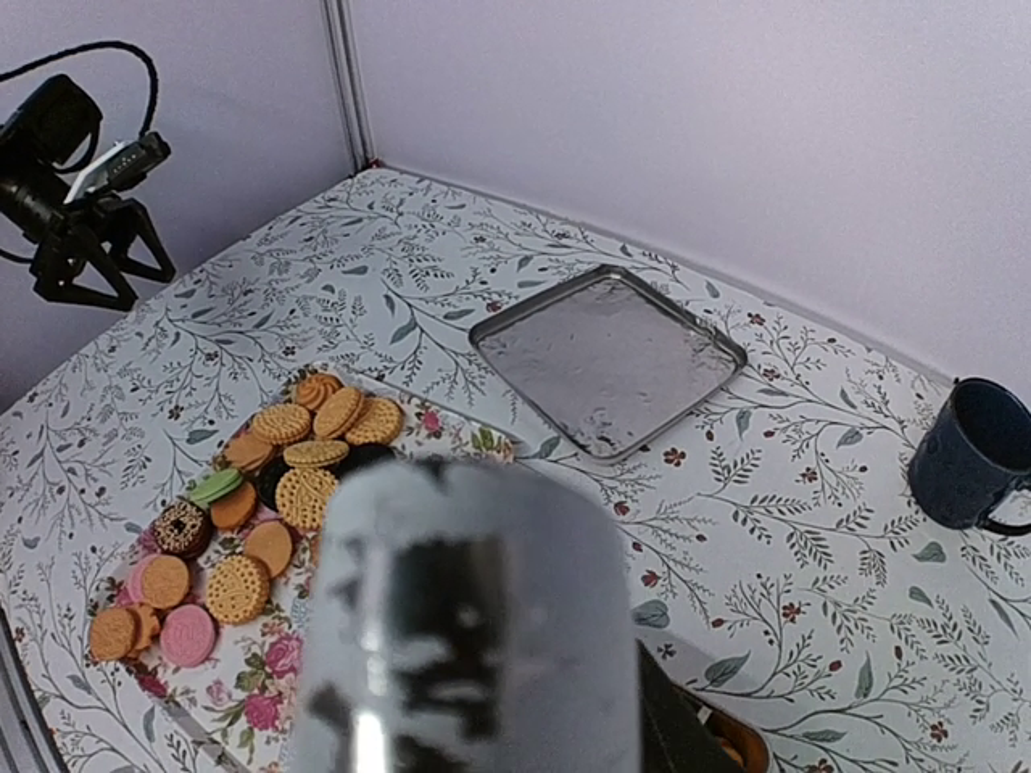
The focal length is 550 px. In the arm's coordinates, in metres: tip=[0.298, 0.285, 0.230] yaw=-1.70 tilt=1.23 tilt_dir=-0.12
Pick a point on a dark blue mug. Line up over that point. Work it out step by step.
Dark blue mug: pixel (972, 459)
Going straight down, the gripper lands at: (542, 766)
Gap right in the image ≈ 0.297 m
Gap up in the image ≈ 0.126 m
Image right, in the arm's axes = (cos(yaw), sin(yaw)) = (cos(-1.70), sin(-1.70)) = (-0.129, -0.992)
Image up, in the arm's axes = (-sin(yaw), cos(yaw)) = (0.992, -0.129)
Move = gap right * image right + gap up * image up = 0.297 * (-0.129, -0.992) + 0.126 * (0.992, -0.129) = (0.087, -0.311) m
New position = tip + move = (0.298, 0.285) + (0.087, -0.311) = (0.385, -0.026) m
Length of the move = sqrt(0.087^2 + (-0.311)^2) = 0.323 m
Already lined up (within 0.02 m)? 0.323 >= 0.02, so no
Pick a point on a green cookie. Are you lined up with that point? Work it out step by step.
Green cookie: pixel (223, 482)
Going straight down, the gripper lands at: (542, 766)
Gap right in the image ≈ -0.225 m
Gap up in the image ≈ 0.178 m
Image right, in the arm's axes = (cos(yaw), sin(yaw)) = (cos(-1.70), sin(-1.70)) = (-0.129, -0.992)
Image up, in the arm's axes = (-sin(yaw), cos(yaw)) = (0.992, -0.129)
Move = gap right * image right + gap up * image up = -0.225 * (-0.129, -0.992) + 0.178 * (0.992, -0.129) = (0.206, 0.200) m
New position = tip + move = (0.298, 0.285) + (0.206, 0.200) = (0.504, 0.485) m
Length of the move = sqrt(0.206^2 + 0.200^2) = 0.287 m
Lined up (within 0.02 m)? 0.287 >= 0.02, so no
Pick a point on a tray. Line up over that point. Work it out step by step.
Tray: pixel (609, 361)
Going straight down, the gripper lands at: (542, 766)
Gap right in the image ≈ 0.071 m
Gap up in the image ≈ 0.310 m
Image right, in the arm's axes = (cos(yaw), sin(yaw)) = (cos(-1.70), sin(-1.70)) = (-0.129, -0.992)
Image up, in the arm's axes = (-sin(yaw), cos(yaw)) = (0.992, -0.129)
Move = gap right * image right + gap up * image up = 0.071 * (-0.129, -0.992) + 0.310 * (0.992, -0.129) = (0.298, -0.110) m
New position = tip + move = (0.298, 0.285) + (0.298, -0.110) = (0.596, 0.175) m
Length of the move = sqrt(0.298^2 + (-0.110)^2) = 0.318 m
Already lined up (within 0.02 m)? 0.318 >= 0.02, so no
